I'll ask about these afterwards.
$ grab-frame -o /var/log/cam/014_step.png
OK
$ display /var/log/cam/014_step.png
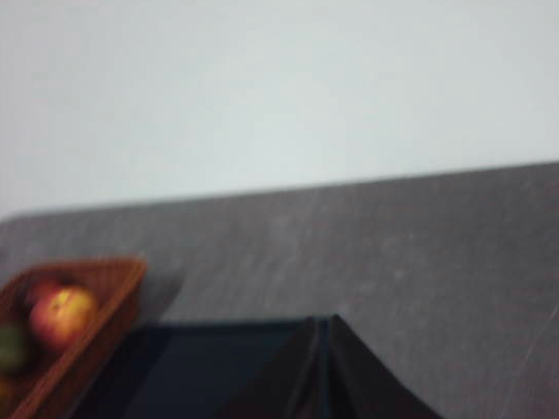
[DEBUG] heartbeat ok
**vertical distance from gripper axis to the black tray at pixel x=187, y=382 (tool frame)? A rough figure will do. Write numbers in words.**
Twenty-six centimetres down

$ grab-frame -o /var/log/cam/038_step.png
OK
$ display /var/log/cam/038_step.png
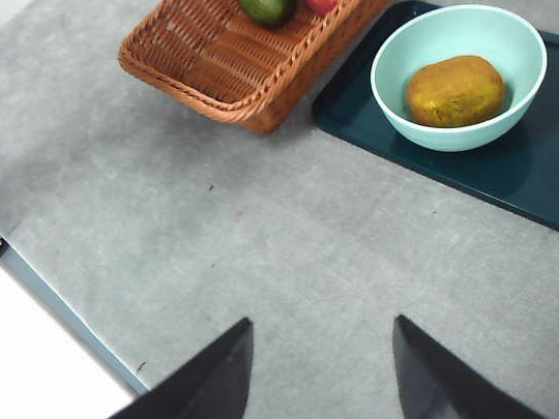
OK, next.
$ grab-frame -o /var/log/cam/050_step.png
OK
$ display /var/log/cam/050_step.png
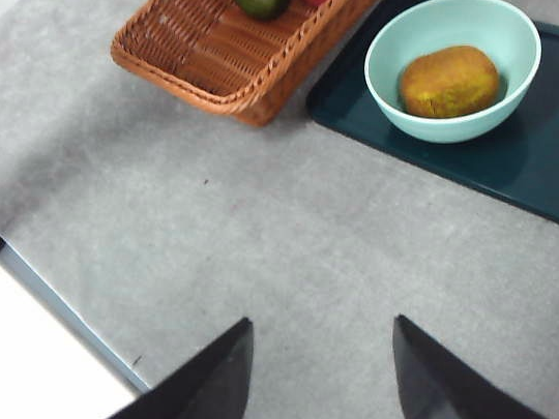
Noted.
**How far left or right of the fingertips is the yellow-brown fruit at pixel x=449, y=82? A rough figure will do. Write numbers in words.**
Nine centimetres right

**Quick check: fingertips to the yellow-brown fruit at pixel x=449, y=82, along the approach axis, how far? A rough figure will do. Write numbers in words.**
Twenty-four centimetres

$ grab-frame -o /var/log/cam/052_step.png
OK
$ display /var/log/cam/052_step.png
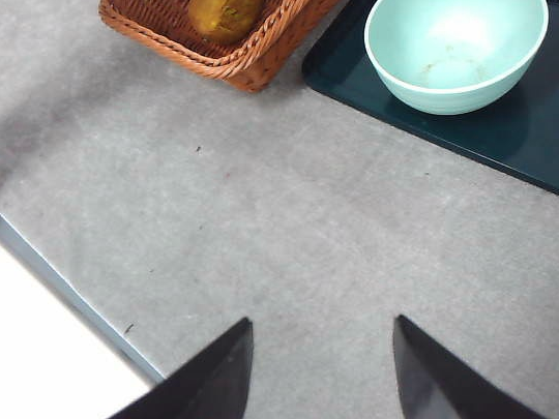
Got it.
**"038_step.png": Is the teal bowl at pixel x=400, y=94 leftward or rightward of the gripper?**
Right

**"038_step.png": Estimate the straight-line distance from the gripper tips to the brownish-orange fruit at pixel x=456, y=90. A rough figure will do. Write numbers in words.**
Twenty-seven centimetres

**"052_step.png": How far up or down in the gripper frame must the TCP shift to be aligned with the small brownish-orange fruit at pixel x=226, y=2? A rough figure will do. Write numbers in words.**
Ten centimetres up

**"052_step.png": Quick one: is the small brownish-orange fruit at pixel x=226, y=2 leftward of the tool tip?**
Yep

